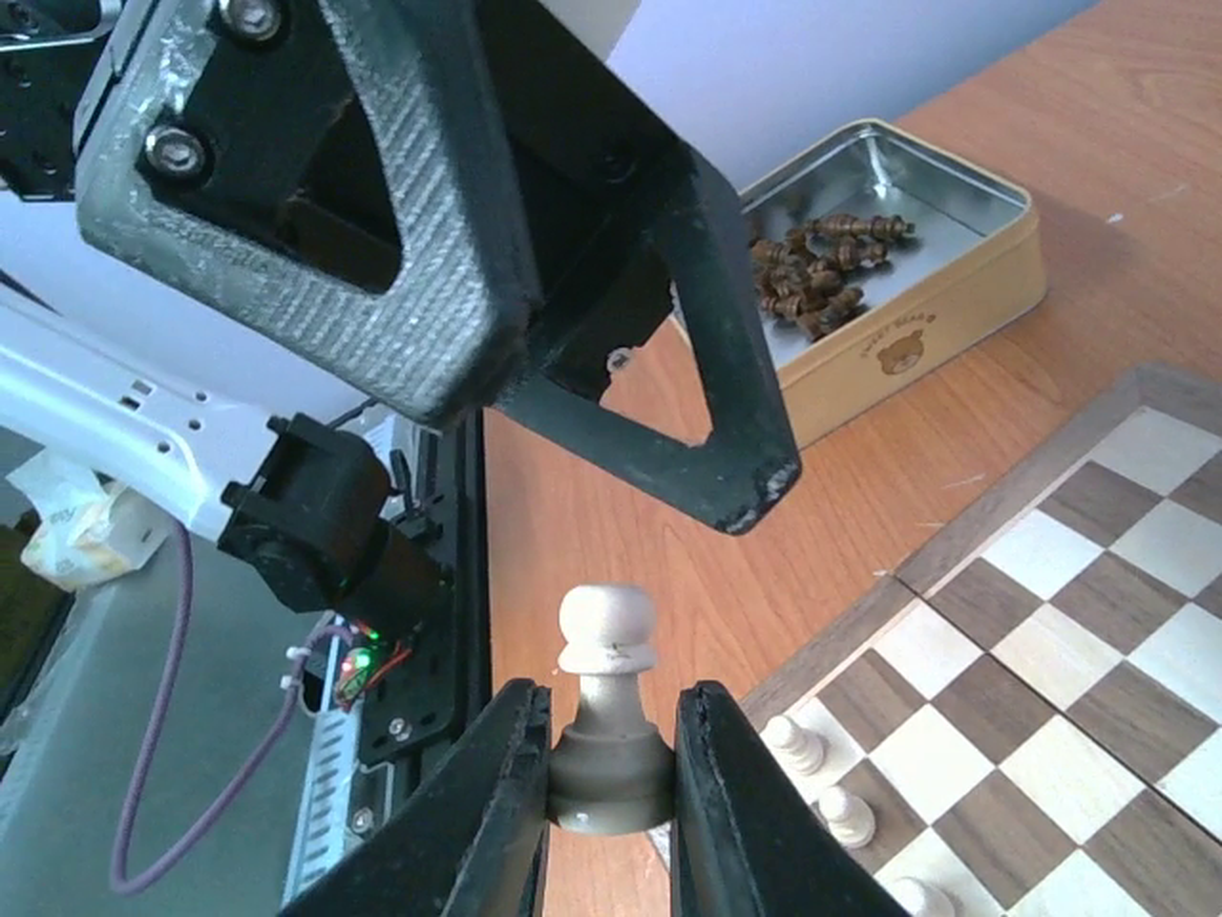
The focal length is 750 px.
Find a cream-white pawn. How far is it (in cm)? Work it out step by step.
Pixel: (613, 765)
Edges: (611, 585), (611, 833)
Size in pixels = 833 - 585 = 248 px
Actual size ≈ 2.8 cm
Depth = focal length * actual size / size in pixels = 750 * 2.8 / 248 = 8.5 cm
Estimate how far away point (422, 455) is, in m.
0.613
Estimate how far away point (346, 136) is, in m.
0.115
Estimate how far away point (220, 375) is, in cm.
70.0
